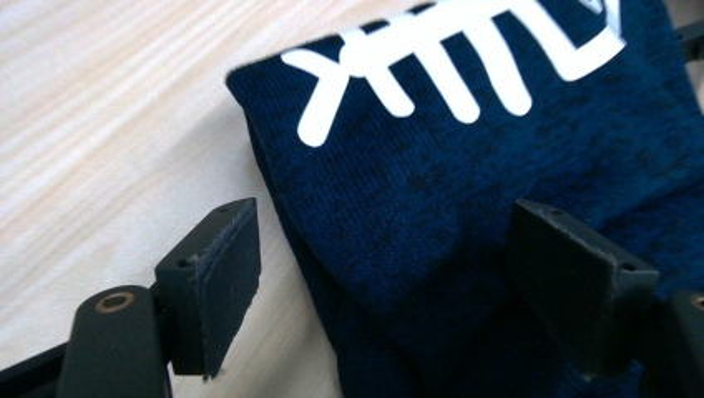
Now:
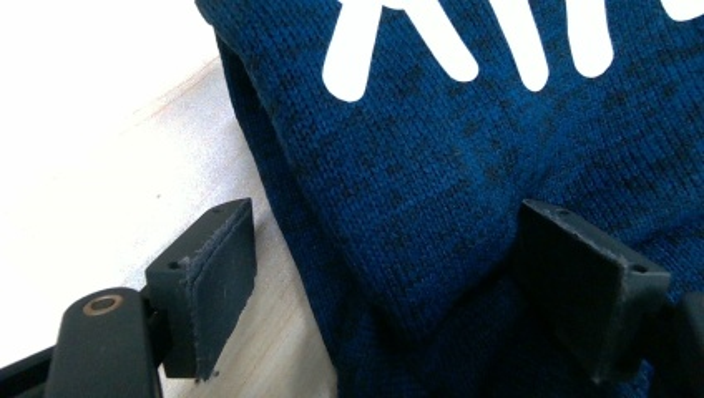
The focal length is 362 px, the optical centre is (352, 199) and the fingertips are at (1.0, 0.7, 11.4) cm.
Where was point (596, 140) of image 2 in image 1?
[537, 161]
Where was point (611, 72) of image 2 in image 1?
[533, 112]
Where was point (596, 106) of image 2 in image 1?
[531, 136]
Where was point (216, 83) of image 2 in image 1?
[241, 123]
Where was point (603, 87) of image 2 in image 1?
[530, 122]
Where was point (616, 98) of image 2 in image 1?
[543, 131]
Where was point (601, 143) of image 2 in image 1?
[541, 163]
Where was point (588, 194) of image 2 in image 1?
[546, 199]
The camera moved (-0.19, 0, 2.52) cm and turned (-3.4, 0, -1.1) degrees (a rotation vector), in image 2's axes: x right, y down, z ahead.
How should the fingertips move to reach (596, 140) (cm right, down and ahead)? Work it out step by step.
Same point in image 1: (537, 161)
Lens distortion: small
Corrected for the turn = (537, 161) rotated by (3.4, 0, 1.1) degrees = (539, 143)
Shift in x = 539 - 596 = -57 px
Pixels from centre = 539 - 352 = 187 px
Depth = (focal length * move right - pixels from centre * move ahead) / shift = (362 * (-0.19) - 187 * 2.52) / (-57) = (-68.78 - 471.24) / (-57) = -540.02 / (-57) = 9.5 cm
Right of the camera = (x - centre x) * depth / focal length = (596 - 352) * 9.5 / 362 = 6.4 cm
Down from the camera = (y - centre y) * depth / focal length = (140 - 199) * 9.5 / 362 = -1.5 cm
From the fingertips = (right, down, depth) - fingertips = (6.4, -1.5, 9.5) - (1.0, 0.7, 11.4) = (5.4, -2.2, -1.9) cm
Between the fingers? no
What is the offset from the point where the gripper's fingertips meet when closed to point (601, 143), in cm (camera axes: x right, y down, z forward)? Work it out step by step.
Same point in image 1: (541, 163)
Lens distortion: small
Corrected for the turn = (541, 163) rotated by (3.4, 0, 1.1) degrees = (543, 145)
Shift in x = 543 - 601 = -58 px
Pixels from centre = 543 - 352 = 191 px
Depth = (focal length * move right - pixels from centre * move ahead) / shift = (362 * (-0.19) - 191 * 2.52) / (-58) = (-68.78 - 481.32) / (-58) = -550.1 / (-58) = 9.5 cm
Right of the camera = (x - centre x) * depth / focal length = (601 - 352) * 9.5 / 362 = 6.5 cm
Down from the camera = (y - centre y) * depth / focal length = (143 - 199) * 9.5 / 362 = -1.5 cm
From the fingertips = (right, down, depth) - fingertips = (6.5, -1.5, 9.5) - (1.0, 0.7, 11.4) = (5.5, -2.2, -1.9) cm
Between the fingers? no
